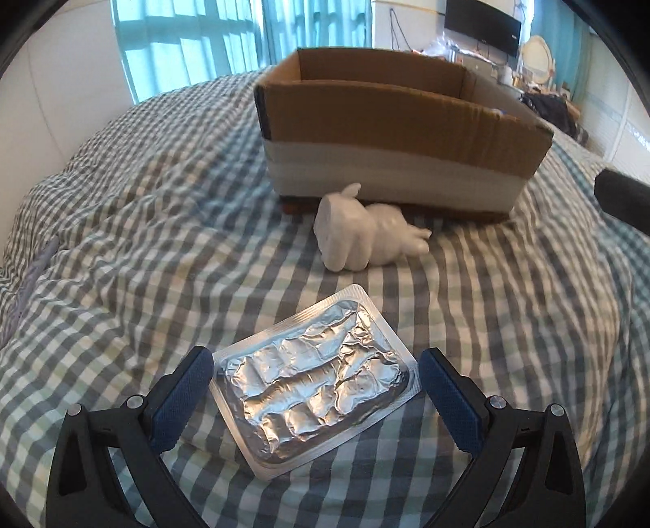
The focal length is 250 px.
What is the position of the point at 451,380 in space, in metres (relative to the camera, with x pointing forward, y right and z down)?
(0.077, 0.051, 0.038)

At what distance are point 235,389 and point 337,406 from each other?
0.157ft

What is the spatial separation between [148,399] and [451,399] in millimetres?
106

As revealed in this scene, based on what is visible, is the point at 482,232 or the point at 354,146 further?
the point at 482,232

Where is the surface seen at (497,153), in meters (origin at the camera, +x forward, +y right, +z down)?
(0.121, 0.125, -0.086)

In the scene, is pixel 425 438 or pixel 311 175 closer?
pixel 425 438

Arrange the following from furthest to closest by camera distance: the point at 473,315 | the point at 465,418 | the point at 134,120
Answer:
the point at 134,120 > the point at 473,315 > the point at 465,418

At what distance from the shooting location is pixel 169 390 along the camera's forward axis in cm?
6.9

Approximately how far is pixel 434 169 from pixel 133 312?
22.9 cm

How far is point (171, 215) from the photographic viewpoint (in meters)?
0.18

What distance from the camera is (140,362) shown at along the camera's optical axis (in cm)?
12.8

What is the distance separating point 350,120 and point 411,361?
0.442 ft

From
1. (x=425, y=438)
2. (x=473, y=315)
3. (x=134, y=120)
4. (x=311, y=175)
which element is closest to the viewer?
(x=425, y=438)

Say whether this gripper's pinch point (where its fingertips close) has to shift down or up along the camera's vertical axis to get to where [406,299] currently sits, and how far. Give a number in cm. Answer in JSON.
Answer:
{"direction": "up", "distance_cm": 2.3}

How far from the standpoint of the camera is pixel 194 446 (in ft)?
0.33

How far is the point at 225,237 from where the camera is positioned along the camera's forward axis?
18.3 cm

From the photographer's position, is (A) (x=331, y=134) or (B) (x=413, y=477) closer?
(B) (x=413, y=477)

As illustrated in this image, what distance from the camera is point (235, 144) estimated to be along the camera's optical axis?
26.1 centimetres

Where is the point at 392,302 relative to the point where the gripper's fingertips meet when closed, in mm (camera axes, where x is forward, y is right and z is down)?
(1, 42, -21)

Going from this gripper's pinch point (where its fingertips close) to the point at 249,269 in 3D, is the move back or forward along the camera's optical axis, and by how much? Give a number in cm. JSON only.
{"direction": "forward", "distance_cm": 2.8}

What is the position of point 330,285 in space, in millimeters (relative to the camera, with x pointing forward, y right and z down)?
(145, 8, 4)

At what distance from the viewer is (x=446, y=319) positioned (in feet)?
0.40

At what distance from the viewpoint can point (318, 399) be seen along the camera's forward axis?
0.326 feet

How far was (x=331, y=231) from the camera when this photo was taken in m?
0.14

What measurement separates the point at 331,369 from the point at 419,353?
0.04m

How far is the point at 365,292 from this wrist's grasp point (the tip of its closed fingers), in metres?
0.04

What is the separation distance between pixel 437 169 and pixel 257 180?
0.542ft
